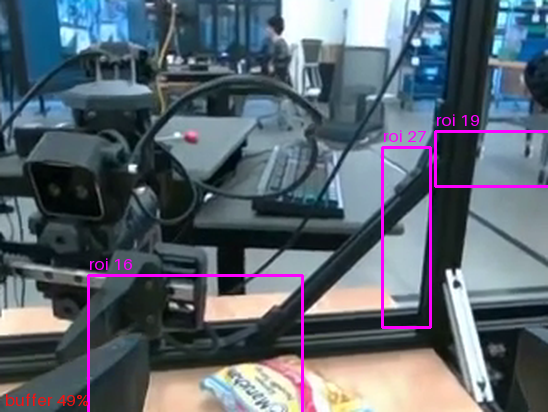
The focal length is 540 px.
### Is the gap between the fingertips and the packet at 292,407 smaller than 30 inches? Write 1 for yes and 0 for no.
1

